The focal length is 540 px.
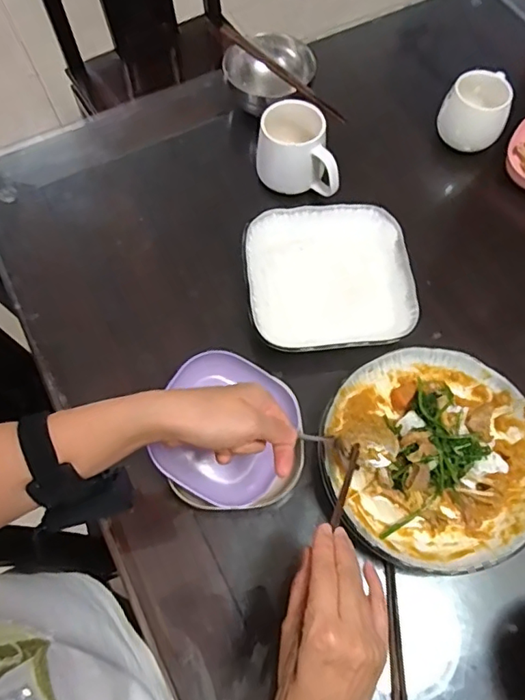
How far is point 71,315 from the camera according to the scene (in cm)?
66.4

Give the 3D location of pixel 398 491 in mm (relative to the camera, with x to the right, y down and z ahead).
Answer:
(137, 143, 542)

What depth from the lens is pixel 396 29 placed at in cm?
91.0

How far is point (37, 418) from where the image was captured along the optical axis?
15.57 inches

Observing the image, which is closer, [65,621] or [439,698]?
[65,621]

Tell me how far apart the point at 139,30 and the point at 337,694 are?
161.8 cm

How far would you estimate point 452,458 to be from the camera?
1.736 ft

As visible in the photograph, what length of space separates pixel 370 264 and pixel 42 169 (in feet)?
1.563

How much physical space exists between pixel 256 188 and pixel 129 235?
0.629ft

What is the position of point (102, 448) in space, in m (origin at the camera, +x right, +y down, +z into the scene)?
(-0.116, 0.071, 0.390)

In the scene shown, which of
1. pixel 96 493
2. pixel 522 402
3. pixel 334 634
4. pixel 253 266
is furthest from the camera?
pixel 253 266

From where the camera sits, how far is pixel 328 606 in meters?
0.377

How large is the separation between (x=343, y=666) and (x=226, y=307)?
41.1cm

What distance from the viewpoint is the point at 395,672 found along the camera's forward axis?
50.6 centimetres

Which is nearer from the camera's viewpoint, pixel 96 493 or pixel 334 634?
pixel 334 634

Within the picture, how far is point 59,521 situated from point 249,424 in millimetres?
171

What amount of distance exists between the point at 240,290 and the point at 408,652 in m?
0.429

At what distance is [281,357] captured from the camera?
654 millimetres

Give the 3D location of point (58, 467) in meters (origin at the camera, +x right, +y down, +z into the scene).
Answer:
(-0.145, 0.084, 0.381)

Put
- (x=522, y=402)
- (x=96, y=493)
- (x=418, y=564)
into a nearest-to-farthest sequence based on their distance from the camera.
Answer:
(x=96, y=493)
(x=418, y=564)
(x=522, y=402)

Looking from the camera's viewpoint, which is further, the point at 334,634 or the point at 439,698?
the point at 439,698

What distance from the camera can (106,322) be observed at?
0.661m

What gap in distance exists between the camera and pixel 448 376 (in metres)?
0.595
